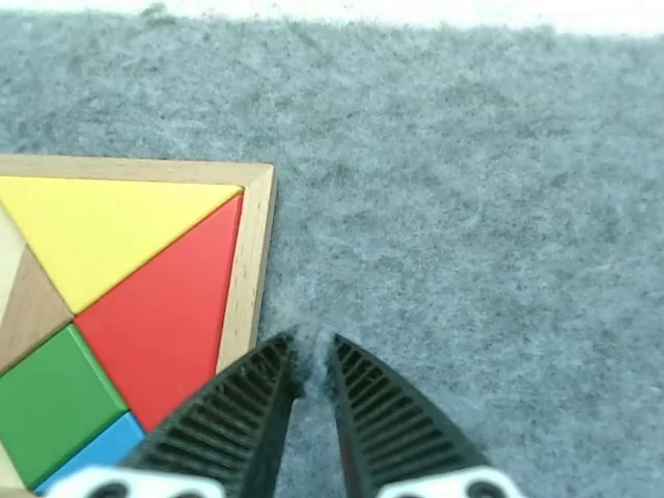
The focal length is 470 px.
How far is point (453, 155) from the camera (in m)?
0.176
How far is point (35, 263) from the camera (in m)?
0.159
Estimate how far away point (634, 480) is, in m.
0.138
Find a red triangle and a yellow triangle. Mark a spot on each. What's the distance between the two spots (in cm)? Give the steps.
Red triangle: pixel (153, 331), depth ≈ 15.0 cm
Yellow triangle: pixel (90, 230), depth ≈ 16.2 cm
Difference in the image plane ≈ 4.2 cm
Depth difference = 16.2 - 15.0 = 1.2 cm
Straight-line distance = √(difference in the image plane² + depth difference²) = √(4.2² + 1.2²) = 4.4 cm
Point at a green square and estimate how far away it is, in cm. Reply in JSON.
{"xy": [58, 398], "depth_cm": 14.4}
